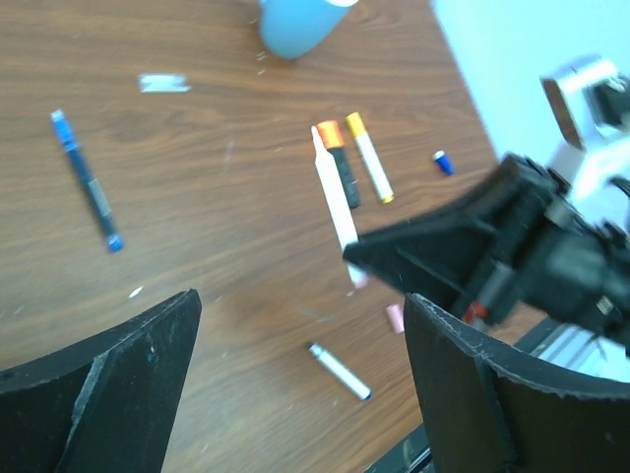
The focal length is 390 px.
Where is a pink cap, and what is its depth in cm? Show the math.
Position in the image: (395, 312)
Opposite edges: (392, 304), (401, 333)
Apparent size = sqrt((401 - 392)^2 + (333 - 304)^2) = 30 px
Real size: about 3.3 cm
Distance = focal length * real size / apparent size = 390 * 3.3 / 30 = 42.9 cm
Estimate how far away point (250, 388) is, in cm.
32.8
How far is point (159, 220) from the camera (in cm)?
32.6
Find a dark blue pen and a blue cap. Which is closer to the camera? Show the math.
Dark blue pen: pixel (91, 184), depth: about 29.7 cm
Blue cap: pixel (440, 158), depth: about 57.3 cm
Comparison: 29.7 < 57.3
Closer: dark blue pen
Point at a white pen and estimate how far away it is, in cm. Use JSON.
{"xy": [333, 365], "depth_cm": 37.2}
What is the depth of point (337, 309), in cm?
40.1
